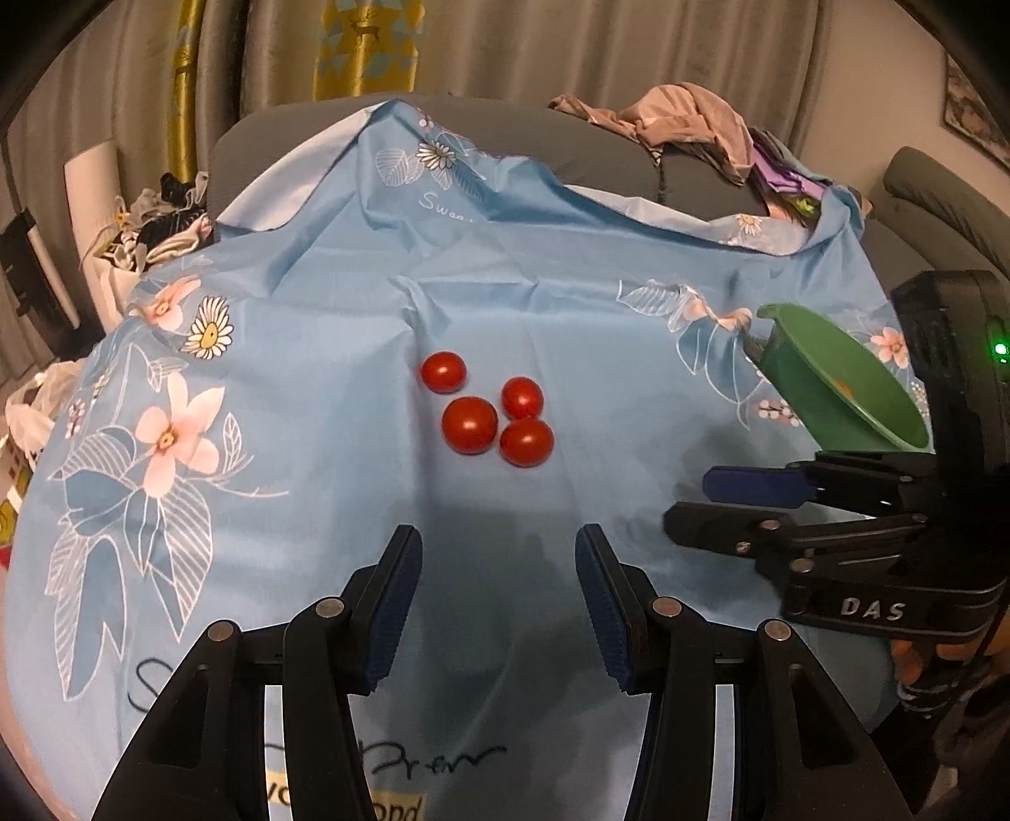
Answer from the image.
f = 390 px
The side of the image the green container at pixel column 822, row 372 must move toward to reach the tomato at pixel column 468, row 420 is the left.
For the green container at pixel column 822, row 372 to get to the cloth at pixel column 387, row 246, it must be dragged across the image to the left.
versus the cloth at pixel column 387, row 246, the green container at pixel column 822, row 372 in camera depth: closer
The way the green container at pixel column 822, row 372 must go, vertically in the frame, to land at the cloth at pixel column 387, row 246 is up.
